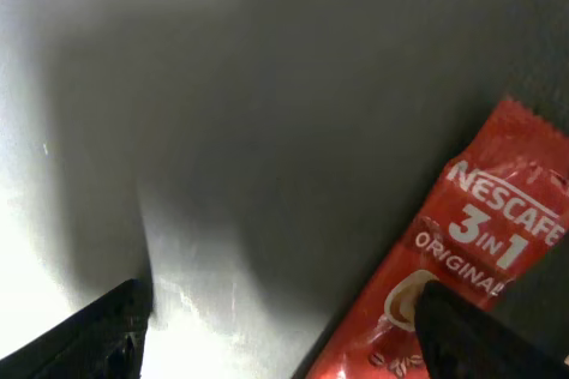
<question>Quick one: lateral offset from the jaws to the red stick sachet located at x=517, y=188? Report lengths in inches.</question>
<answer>About 1.9 in right.</answer>
